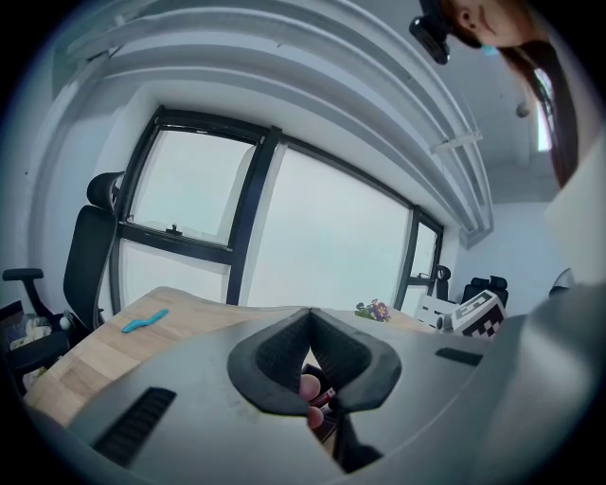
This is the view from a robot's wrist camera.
[request] Is it more than 50 centimetres from the camera to the surface at 308,153?
[reply] yes
[request] i need the depth for the surface at 389,201
Answer in cm. Roughly is fine. Write numbers in words.
[reply] one hundred thirty-two centimetres
[request] Say whether the surface at 220,253 is located less than 110 centimetres from the camera that shot this.
[reply] yes
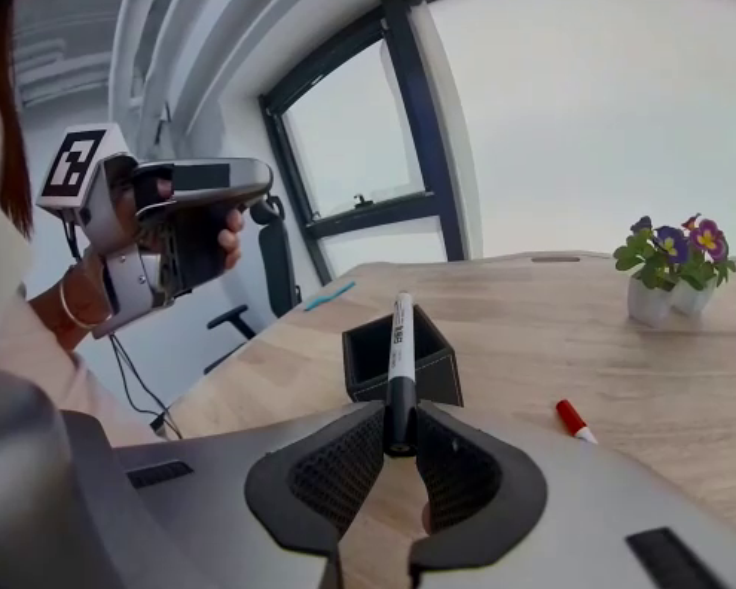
[request] Is it more than 8 centimetres from the camera to the marker @ 399,356?
[reply] yes
[request] i need the depth for the surface at 549,228
Answer in cm. Roughly is fine. Write numbers in words.
[reply] sixty-seven centimetres
[request] Say whether the surface at 234,313 is located less than 80 centimetres from the camera that shot this.
[reply] no
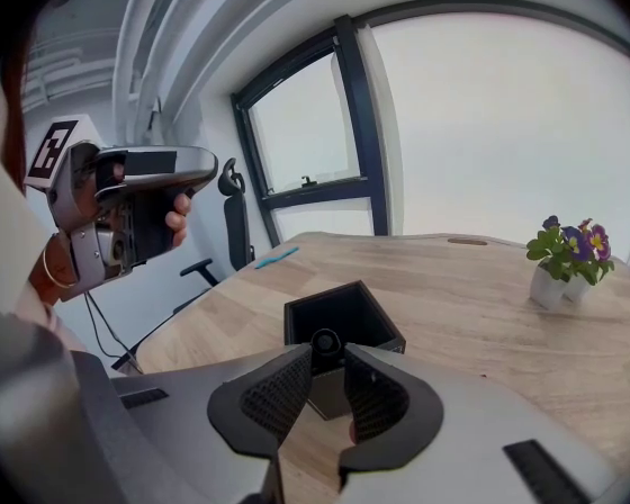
[request] Is it more than 20 centimetres from the camera to the surface at 420,268?
[reply] yes
[request] i need the depth for the open holder @ 378,324
Answer in cm. Roughly is fine. Write numbers in words.
[reply] thirteen centimetres
[request] Say whether the surface at 289,165 is located less than 84 centimetres from the camera that shot this.
[reply] no
